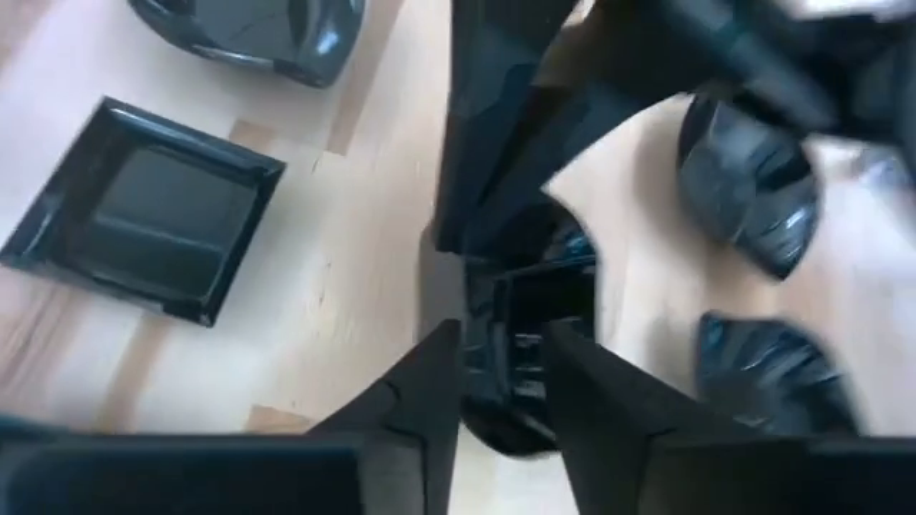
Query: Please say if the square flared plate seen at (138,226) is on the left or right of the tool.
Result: Left
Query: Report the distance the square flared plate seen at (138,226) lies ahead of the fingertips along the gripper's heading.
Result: 55mm
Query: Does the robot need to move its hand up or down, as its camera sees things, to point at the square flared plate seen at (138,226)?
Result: Up
